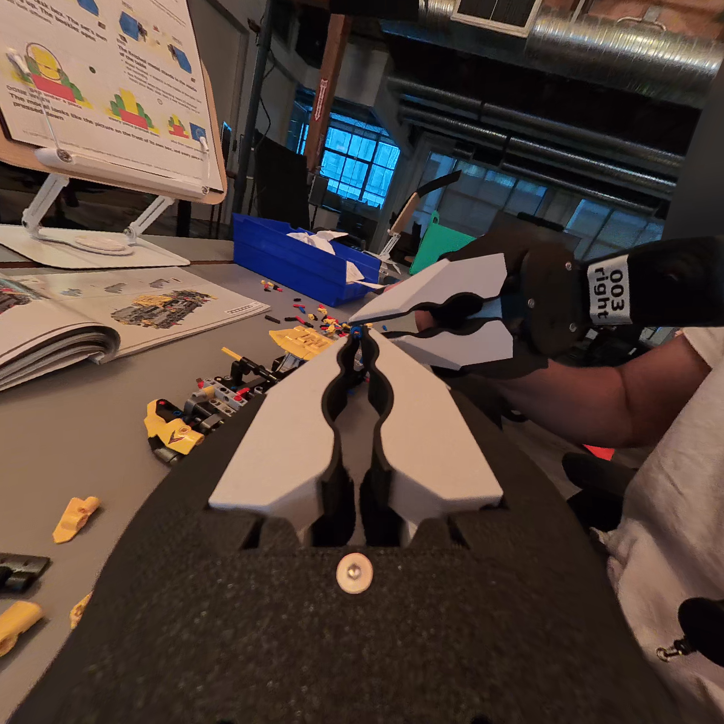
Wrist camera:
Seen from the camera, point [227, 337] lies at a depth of 38.4 centimetres.
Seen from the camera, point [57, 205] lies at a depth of 195.7 centimetres.
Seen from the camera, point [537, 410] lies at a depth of 33.9 centimetres.
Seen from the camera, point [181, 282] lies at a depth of 48.5 centimetres.
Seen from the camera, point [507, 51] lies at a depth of 279.6 centimetres.
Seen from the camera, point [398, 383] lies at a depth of 9.9 centimetres.
